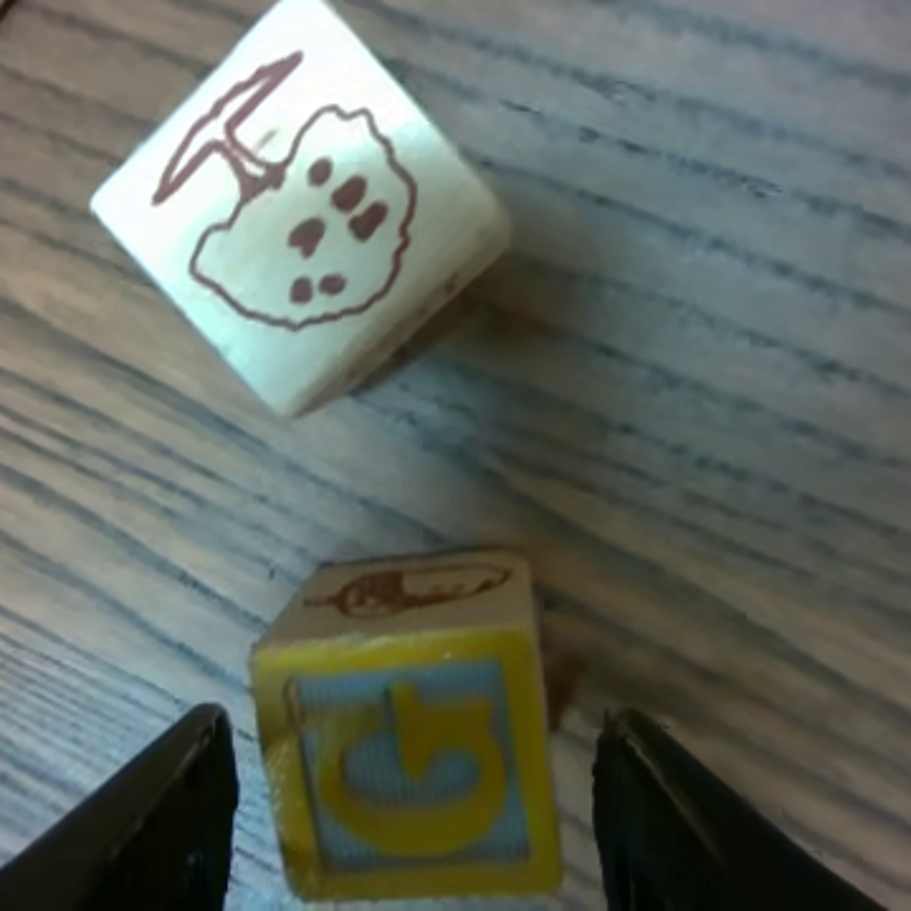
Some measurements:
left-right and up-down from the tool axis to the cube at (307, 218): 1.0cm to the left, then 5.9cm up
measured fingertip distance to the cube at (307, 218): 6.0cm
